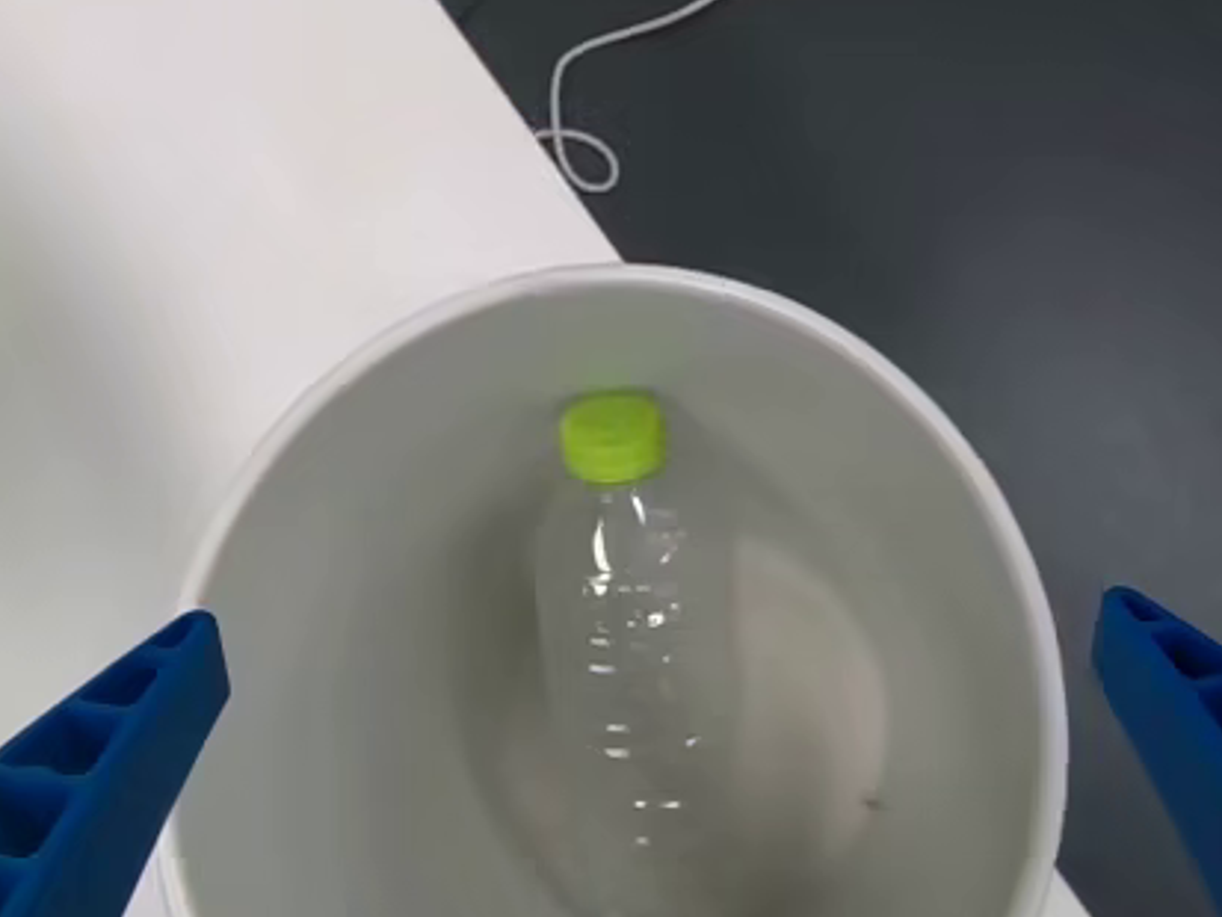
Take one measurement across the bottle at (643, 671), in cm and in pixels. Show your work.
Physical size ≈ 5.8 cm
Endpoints: (546, 676), (733, 667)
Apparent size = √((733 - 546)² + (676 - 667)²) = 187 px
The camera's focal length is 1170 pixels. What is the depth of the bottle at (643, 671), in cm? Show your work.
Depth = focal length × physical size / apparent size = 1170 × 5.8 / 187 = 36.3 cm
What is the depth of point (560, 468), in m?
0.39
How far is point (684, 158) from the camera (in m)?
1.41
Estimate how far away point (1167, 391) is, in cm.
123.7
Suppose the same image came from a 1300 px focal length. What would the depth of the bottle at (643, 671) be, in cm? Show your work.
Depth = focal length × physical size / apparent size = 1300 × 5.8 / 187 = 40.3 cm
